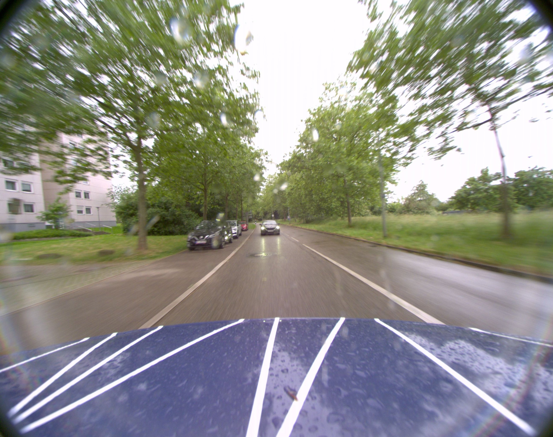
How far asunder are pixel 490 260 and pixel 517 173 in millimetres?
45767

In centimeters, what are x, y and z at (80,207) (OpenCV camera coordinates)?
(-3245, -219, 3189)

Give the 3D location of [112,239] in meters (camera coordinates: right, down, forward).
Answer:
(-14.89, 1.67, 17.54)

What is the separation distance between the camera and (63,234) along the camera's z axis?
962 inches

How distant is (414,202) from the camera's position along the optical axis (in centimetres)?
5165

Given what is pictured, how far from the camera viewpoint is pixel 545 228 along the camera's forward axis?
6776 mm

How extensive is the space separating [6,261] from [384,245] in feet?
58.4

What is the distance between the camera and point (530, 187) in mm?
31253

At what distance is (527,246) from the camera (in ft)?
20.7

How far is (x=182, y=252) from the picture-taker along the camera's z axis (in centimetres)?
1063

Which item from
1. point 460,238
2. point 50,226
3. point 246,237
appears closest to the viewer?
point 460,238

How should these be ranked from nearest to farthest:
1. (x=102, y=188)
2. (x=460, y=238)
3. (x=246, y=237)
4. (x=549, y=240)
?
1. (x=549, y=240)
2. (x=460, y=238)
3. (x=246, y=237)
4. (x=102, y=188)

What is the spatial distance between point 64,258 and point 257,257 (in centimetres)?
940

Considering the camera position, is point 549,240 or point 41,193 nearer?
point 549,240

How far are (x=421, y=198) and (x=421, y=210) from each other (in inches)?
383

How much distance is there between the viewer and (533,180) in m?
32.1

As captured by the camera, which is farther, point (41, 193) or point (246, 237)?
point (41, 193)

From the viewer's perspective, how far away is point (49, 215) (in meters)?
24.2

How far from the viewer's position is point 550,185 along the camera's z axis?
33.1 m

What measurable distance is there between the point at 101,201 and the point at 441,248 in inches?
1927

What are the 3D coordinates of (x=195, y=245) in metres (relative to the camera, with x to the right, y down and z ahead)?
(-3.98, 1.17, 9.38)

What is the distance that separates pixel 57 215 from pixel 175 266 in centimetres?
2986

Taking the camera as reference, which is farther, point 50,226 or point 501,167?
point 50,226
